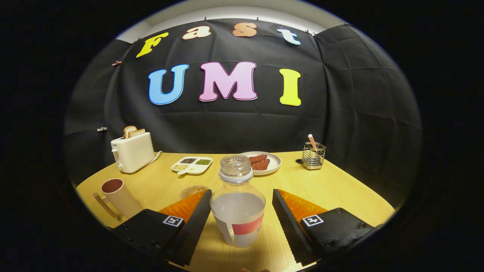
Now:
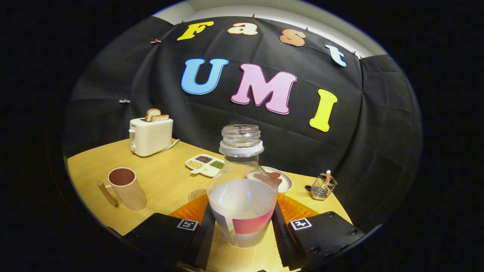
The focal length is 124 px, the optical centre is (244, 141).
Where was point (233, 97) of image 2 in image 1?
[200, 97]
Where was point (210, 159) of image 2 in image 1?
[194, 159]
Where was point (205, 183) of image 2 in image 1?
[194, 180]
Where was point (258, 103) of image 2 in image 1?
[225, 96]
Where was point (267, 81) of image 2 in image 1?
[228, 73]
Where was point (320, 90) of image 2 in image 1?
[281, 70]
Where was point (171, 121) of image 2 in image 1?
[148, 133]
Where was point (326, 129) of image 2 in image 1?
[299, 103]
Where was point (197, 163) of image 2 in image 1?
[182, 165]
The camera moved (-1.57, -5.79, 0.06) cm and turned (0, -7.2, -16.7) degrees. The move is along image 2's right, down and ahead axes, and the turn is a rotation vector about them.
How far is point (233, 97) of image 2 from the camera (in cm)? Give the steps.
In image 1: (200, 97)
Lens distortion: too large to triangulate
Depth by eye: about 65.6 cm
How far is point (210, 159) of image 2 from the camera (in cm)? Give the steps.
In image 1: (194, 159)
Lens distortion: too large to triangulate
Depth by eye: about 49.4 cm
